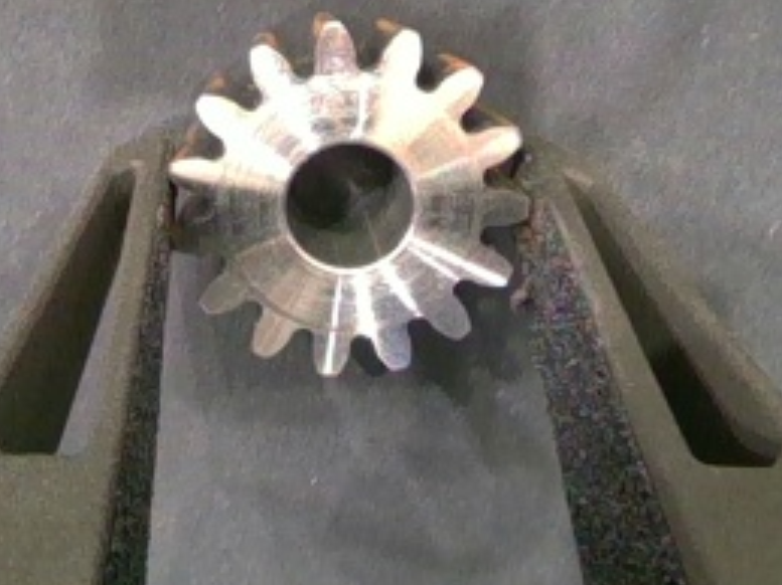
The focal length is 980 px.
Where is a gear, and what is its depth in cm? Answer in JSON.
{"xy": [357, 206], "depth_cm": 12.9}
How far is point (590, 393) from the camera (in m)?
0.09
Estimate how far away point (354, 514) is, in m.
0.15
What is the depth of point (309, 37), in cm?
13.3
